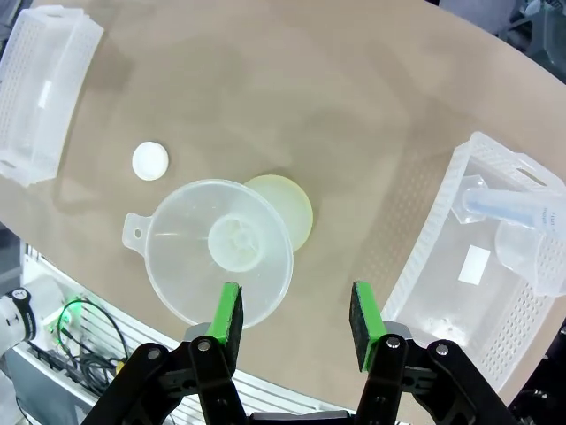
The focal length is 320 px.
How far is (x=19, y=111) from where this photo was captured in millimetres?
444

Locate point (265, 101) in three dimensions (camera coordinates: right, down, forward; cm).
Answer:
(-2.6, -14.7, 39.0)

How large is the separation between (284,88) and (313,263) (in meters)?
0.228

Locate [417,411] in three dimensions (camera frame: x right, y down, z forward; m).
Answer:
(0.212, 0.312, 0.419)

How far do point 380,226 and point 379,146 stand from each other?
3.93 inches

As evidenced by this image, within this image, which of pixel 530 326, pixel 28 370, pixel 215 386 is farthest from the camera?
pixel 28 370

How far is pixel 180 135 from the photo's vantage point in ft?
1.347

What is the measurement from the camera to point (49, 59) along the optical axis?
422 millimetres

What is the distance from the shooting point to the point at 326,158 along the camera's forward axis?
39.0 centimetres

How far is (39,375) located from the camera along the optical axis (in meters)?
0.651

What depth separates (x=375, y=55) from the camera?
36.3 centimetres

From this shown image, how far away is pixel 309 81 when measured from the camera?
0.379m

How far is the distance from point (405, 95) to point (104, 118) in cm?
43.4

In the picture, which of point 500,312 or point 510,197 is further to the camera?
point 500,312

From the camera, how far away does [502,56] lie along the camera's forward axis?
33.5 cm

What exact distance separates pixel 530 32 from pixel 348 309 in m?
1.303

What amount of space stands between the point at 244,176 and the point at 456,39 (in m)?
0.347

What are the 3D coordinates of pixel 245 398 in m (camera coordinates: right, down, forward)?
(-0.088, 0.393, 0.613)

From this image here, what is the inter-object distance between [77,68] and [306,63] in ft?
1.181

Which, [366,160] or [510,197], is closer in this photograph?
[510,197]

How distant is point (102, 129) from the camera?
0.427m

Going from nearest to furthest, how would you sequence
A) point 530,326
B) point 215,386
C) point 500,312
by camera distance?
point 215,386 → point 530,326 → point 500,312

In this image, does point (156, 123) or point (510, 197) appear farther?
point (156, 123)
